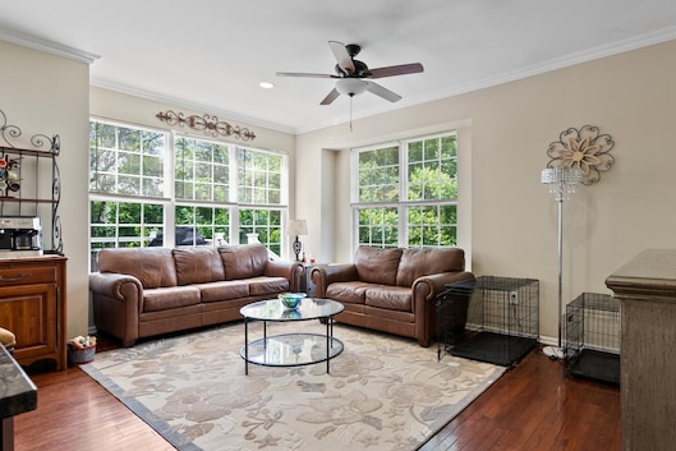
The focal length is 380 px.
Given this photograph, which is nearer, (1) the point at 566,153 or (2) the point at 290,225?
(1) the point at 566,153

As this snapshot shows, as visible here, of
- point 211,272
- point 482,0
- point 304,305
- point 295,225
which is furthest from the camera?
point 295,225

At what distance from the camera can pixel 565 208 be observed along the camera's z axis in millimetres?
3551

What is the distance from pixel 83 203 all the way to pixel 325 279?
254 centimetres

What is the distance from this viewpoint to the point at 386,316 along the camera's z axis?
12.7ft

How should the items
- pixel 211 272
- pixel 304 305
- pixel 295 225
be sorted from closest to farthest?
pixel 304 305 → pixel 211 272 → pixel 295 225

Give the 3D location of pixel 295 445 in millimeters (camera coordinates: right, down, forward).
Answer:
(-221, 1179, 2018)

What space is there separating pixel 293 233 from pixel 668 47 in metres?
4.61

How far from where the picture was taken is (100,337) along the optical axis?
408 cm

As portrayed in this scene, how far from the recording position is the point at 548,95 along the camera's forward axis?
12.1 feet

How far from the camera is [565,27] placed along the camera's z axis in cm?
304

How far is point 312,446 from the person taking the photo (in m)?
2.00

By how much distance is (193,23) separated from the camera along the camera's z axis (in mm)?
3158

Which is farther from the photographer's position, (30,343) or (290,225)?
(290,225)

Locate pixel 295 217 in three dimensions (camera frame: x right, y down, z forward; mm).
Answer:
(-679, -121, 6334)

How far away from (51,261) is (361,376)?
2628mm

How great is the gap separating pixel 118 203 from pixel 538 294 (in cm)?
480

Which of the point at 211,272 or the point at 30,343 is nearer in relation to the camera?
the point at 30,343

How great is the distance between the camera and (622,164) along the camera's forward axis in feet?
10.7

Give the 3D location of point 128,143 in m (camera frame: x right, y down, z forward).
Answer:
(-2.47, -0.96, 4.69)

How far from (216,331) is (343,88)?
2.87 metres

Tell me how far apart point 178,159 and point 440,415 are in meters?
4.39

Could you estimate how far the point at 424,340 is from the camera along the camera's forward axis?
11.7ft
